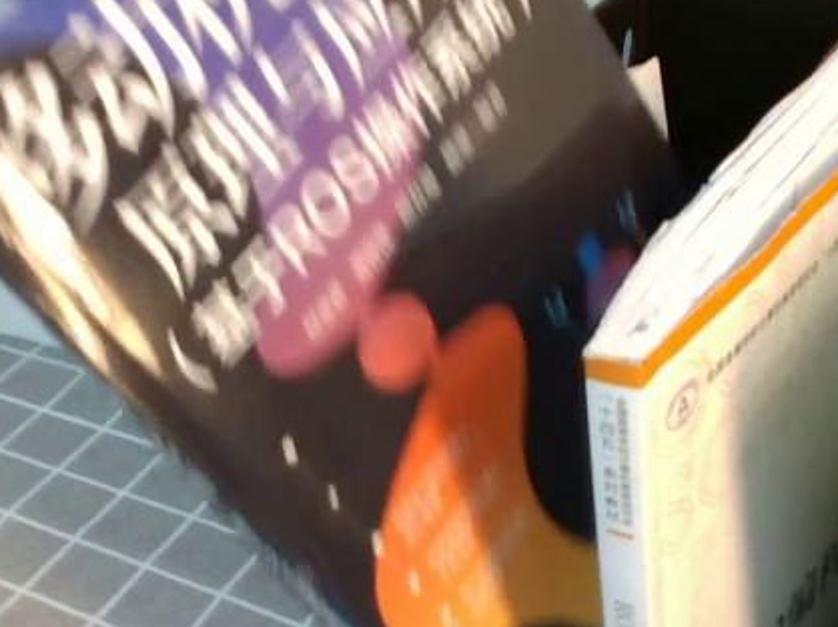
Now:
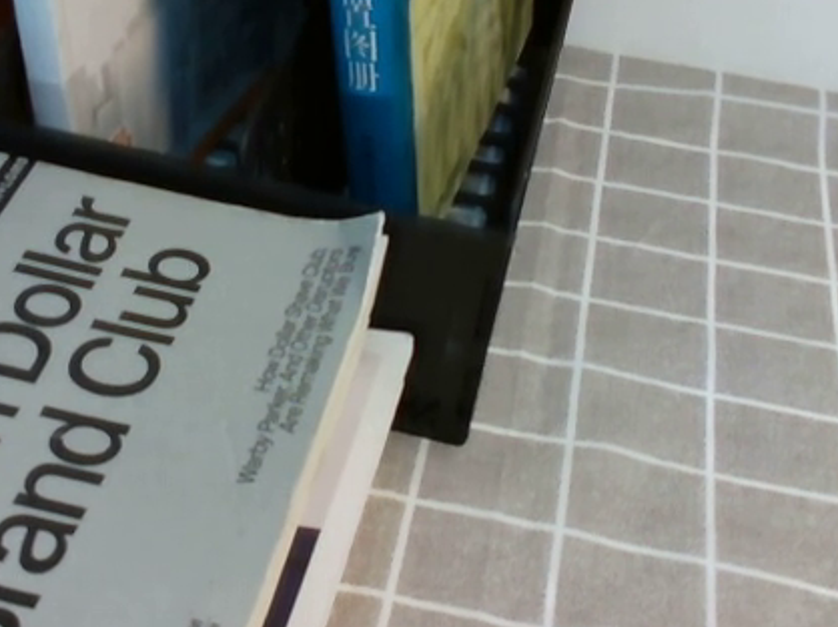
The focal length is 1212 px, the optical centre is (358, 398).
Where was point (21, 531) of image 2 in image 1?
out of view
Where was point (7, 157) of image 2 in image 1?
out of view
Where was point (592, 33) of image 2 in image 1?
out of view
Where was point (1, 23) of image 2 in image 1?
out of view
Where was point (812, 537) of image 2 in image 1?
out of view
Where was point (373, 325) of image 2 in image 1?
out of view
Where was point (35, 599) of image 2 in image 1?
out of view
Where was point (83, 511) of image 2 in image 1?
out of view
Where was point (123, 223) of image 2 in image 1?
out of view
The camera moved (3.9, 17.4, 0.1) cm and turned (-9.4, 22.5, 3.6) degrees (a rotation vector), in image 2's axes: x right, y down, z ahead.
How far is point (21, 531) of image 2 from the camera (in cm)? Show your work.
Same point in image 1: out of view, so can't triangulate
Estimated depth ≈ 27.1 cm
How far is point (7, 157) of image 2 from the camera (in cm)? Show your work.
Same point in image 1: out of view, so can't triangulate
Estimated depth ≈ 35.7 cm
